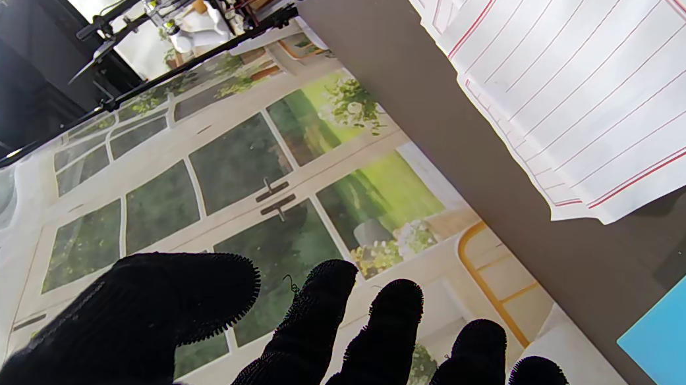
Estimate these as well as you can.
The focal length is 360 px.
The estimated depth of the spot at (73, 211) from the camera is 79.2 centimetres.
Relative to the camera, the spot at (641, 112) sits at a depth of 21.0 centimetres.
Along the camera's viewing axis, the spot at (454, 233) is 55.9 centimetres out.
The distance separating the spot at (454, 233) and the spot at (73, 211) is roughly 81.7 centimetres.
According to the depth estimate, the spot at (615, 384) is 42.6 centimetres from the camera.
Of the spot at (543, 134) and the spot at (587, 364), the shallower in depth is the spot at (543, 134).
